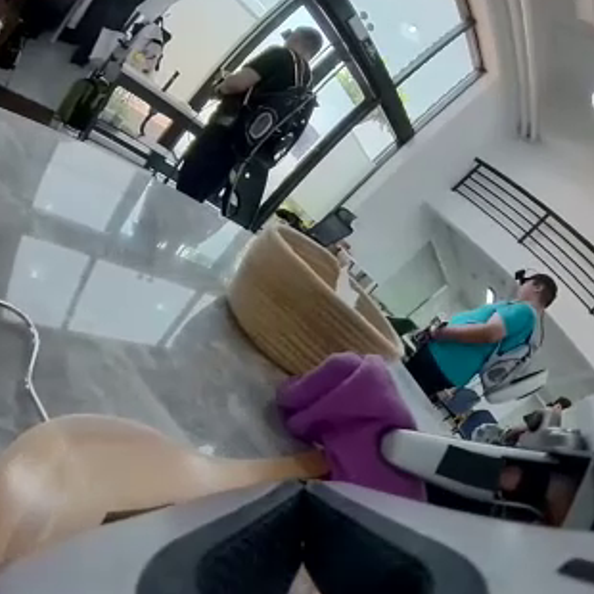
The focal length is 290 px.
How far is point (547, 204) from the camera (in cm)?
342.5
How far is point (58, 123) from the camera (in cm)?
162.9
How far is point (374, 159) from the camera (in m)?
3.780
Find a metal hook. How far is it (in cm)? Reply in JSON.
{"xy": [27, 382], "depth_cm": 10.3}
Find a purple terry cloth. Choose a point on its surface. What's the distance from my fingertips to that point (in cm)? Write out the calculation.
Where the fingertips would meet: pixel (316, 470), depth: about 11.0 cm
Purple terry cloth: pixel (343, 405), depth: about 19.5 cm
Forward = object depth - fingertip depth = 19.5 - 11.0 = 8.5 cm
Right of the fingertips: about 2.5 cm
Down from the fingertips: about -0.7 cm
Total distance = sqrt(forward^2 + right^2 + down^2) = sqrt(8.5^2 + 2.5^2 + (-0.7)^2) = 8.9 cm
